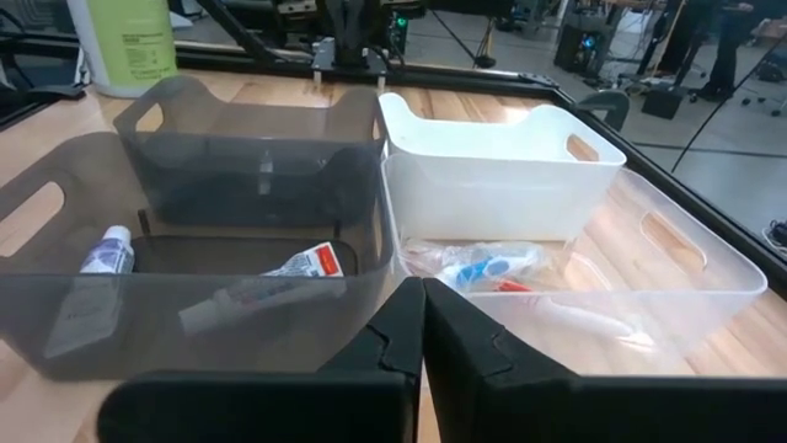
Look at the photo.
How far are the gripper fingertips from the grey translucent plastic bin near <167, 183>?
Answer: The grey translucent plastic bin near <167, 183> lies roughly 25.6 cm from the fingertips.
